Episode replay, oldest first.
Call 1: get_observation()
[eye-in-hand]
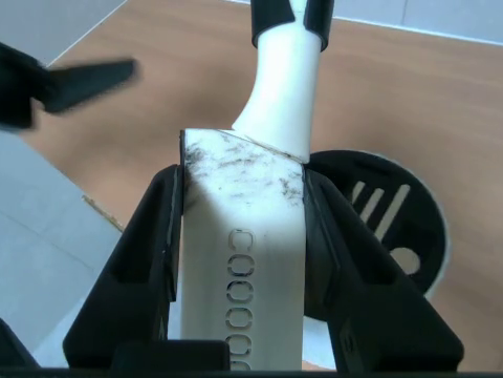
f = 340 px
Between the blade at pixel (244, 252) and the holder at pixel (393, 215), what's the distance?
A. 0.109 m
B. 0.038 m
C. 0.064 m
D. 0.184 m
D
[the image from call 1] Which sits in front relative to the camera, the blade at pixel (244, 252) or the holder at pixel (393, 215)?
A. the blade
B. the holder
A
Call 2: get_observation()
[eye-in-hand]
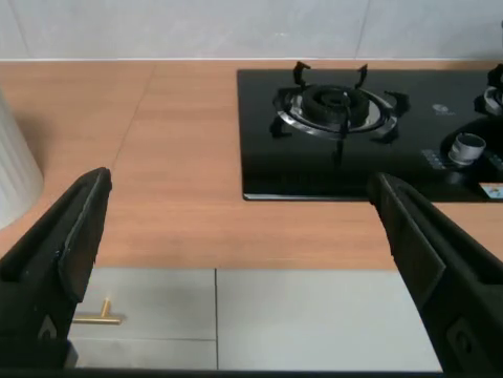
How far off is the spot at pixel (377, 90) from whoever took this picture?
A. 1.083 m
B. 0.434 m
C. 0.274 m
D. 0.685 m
D
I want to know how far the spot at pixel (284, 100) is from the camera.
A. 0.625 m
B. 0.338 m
A
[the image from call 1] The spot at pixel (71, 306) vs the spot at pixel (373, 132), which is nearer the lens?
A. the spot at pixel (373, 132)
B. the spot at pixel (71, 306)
A
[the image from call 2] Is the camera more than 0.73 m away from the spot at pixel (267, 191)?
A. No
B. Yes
A
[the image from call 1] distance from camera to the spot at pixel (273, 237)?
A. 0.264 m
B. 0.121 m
B
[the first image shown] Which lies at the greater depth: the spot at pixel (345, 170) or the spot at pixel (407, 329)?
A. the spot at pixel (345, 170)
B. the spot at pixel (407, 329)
A
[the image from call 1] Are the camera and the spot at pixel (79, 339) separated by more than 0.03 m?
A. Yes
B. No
A
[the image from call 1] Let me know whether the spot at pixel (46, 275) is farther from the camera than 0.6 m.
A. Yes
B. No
A
